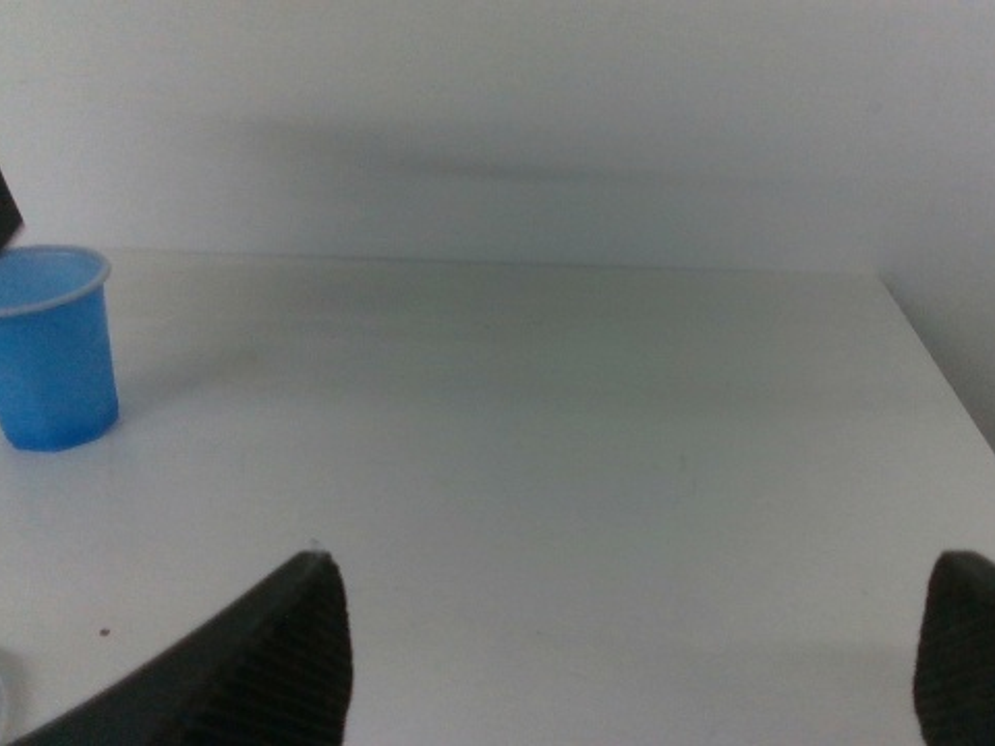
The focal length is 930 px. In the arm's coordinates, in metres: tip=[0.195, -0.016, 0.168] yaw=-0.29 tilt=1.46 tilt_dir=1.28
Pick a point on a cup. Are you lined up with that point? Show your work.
Cup: pixel (27, 340)
Going straight down, the gripper lands: below the picture
Error right in the picture ≈ -0.240 m
Error up in the picture ≈ 0.268 m
Picture right, in the arm's axes = (cos(yaw), sin(yaw)) = (cos(-0.29), sin(-0.29)) = (0.958, -0.286)
Picture up, in the arm's axes = (-sin(yaw), cos(yaw)) = (0.286, 0.958)
Move = error right · picture right + error up · picture up = -0.240 · (0.958, -0.286) + 0.268 · (0.286, 0.958) = (-0.153, 0.325) m
New position = tip + move = (0.195, -0.016) + (-0.153, 0.325) = (0.042, 0.309) m
Distance to move = √((-0.153)² + 0.325²) = 0.359 m
Lined up (within 0.02 m)? 0.359 ≥ 0.02, so no
